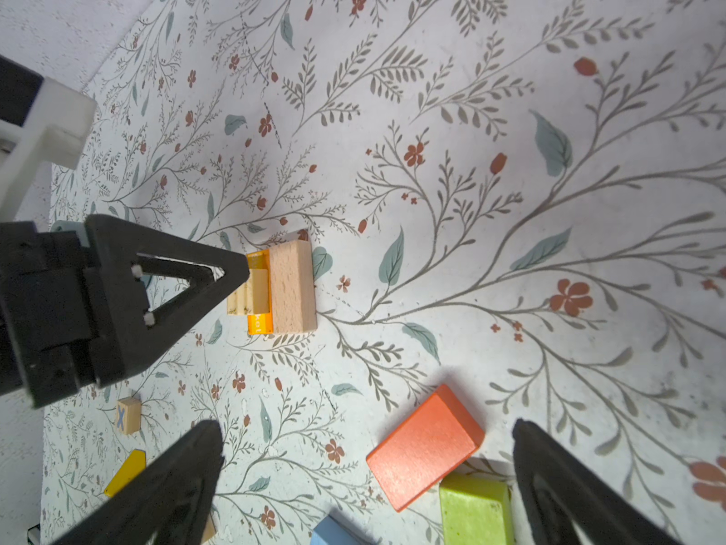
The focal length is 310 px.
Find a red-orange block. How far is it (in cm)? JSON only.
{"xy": [426, 443], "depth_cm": 15.4}
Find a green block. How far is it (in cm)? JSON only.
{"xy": [476, 510], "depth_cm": 14.1}
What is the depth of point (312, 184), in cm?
22.3
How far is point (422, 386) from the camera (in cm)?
17.2
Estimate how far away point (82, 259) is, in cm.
13.4
